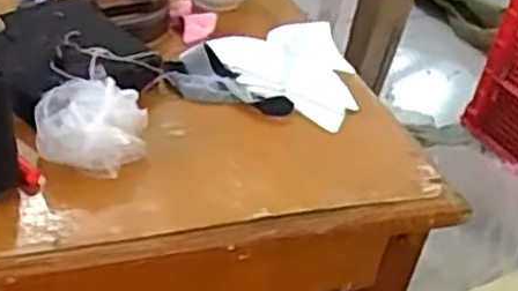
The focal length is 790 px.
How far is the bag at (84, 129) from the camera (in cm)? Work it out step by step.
Endpoints: (34, 121), (148, 121)
Real size ~ 9.6 cm
Size in the image = 148 - 34 = 114 px
Distance from the camera = focal length * real size / size in the image = 790 * 9.6 / 114 = 66.5 cm
